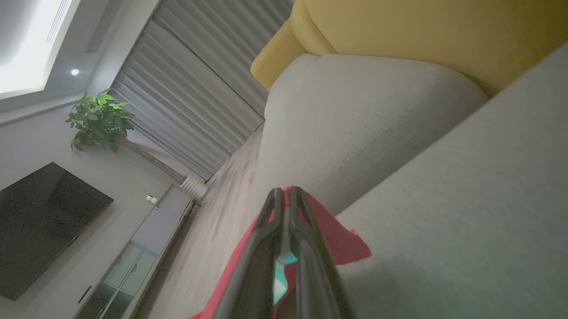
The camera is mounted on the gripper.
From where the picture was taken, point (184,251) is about 2263 mm away.
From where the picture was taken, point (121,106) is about 2973 mm away.
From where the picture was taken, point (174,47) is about 3088 mm away.
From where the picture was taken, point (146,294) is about 2186 mm away.
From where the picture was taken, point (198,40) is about 3085 mm away.
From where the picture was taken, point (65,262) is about 1835 mm away.
